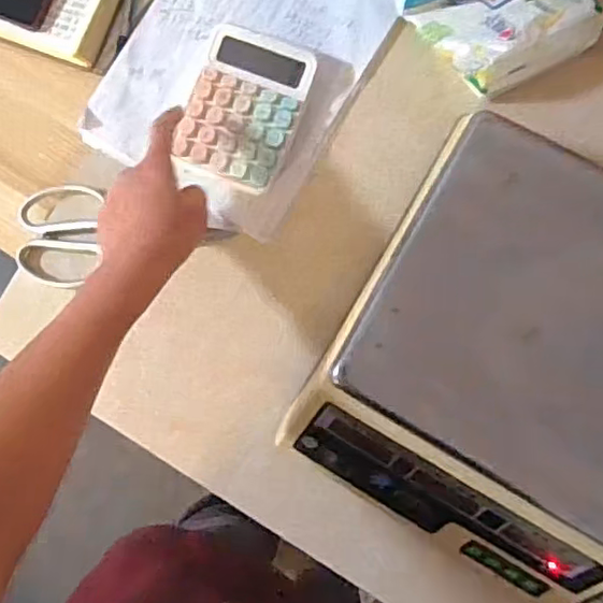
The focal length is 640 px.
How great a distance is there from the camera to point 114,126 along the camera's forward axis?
1.883 feet

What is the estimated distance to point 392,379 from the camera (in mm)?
473

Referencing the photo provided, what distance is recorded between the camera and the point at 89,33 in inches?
22.47

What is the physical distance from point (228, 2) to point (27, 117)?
226mm

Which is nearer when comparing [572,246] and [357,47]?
[572,246]

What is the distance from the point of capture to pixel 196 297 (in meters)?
0.584

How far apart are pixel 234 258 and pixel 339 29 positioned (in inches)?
9.27

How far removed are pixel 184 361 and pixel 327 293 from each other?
0.145m

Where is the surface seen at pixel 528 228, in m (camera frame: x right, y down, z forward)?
(0.159, -0.054, 0.484)

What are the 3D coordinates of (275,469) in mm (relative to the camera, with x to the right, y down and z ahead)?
(-26, 149, 591)

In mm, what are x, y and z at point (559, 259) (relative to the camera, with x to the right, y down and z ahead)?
(181, -32, 487)

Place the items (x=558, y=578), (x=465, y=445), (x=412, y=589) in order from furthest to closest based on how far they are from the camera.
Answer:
(x=412, y=589) > (x=558, y=578) > (x=465, y=445)

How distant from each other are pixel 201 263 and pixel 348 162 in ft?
0.545

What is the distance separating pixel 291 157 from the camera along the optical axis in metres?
0.578

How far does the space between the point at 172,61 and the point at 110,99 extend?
7.0 centimetres

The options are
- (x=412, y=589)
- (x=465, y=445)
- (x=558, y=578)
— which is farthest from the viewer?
(x=412, y=589)

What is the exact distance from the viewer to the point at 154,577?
60.0cm

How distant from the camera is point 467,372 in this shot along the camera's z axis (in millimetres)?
477

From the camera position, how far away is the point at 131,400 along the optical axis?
22.58 inches

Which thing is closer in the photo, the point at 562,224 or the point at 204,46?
the point at 562,224

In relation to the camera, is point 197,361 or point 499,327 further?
point 197,361

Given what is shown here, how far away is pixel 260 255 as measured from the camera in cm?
58.5

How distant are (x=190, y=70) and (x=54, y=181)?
17.1cm
